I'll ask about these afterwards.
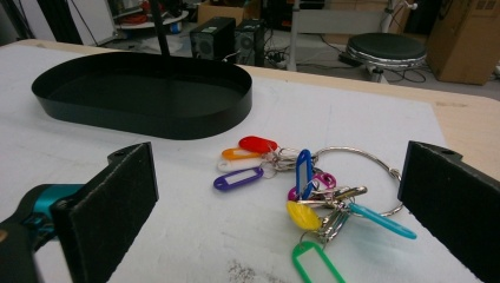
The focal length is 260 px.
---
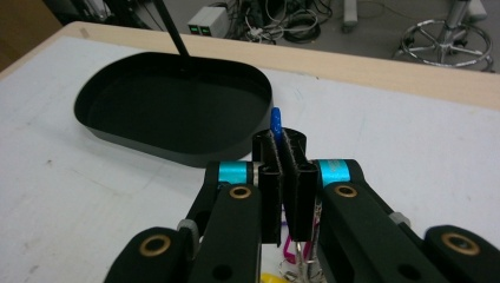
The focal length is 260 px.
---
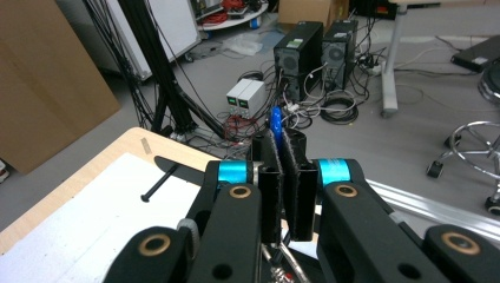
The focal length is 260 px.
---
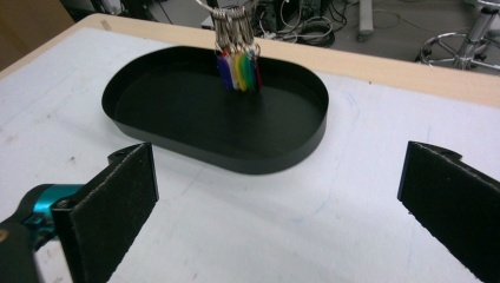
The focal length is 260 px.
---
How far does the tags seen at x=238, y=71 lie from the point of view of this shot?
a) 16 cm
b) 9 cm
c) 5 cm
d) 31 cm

d)

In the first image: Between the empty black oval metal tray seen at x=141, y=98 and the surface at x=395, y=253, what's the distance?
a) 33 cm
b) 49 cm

a)

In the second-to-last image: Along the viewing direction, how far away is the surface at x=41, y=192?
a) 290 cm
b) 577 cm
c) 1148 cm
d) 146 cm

d)

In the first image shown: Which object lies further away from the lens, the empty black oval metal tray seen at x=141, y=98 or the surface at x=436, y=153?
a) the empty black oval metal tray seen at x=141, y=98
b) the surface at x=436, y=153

a)

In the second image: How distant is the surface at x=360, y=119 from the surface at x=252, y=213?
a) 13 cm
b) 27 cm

b)

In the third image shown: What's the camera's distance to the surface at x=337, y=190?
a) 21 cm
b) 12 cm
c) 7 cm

c)

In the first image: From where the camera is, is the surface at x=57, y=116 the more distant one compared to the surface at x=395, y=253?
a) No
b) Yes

b)

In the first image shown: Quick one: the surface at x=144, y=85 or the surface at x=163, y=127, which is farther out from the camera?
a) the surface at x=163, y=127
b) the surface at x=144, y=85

b)

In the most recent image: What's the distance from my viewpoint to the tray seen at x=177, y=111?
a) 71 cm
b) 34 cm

b)

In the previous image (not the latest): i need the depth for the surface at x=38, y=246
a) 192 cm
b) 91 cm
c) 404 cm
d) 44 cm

d)

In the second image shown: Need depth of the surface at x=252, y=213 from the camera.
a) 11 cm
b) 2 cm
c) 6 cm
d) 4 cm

c)

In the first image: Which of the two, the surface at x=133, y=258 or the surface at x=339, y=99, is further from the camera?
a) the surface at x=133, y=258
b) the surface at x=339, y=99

b)

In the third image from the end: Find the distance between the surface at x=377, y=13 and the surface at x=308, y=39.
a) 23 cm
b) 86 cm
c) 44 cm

c)

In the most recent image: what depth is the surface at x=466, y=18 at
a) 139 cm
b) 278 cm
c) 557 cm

a)

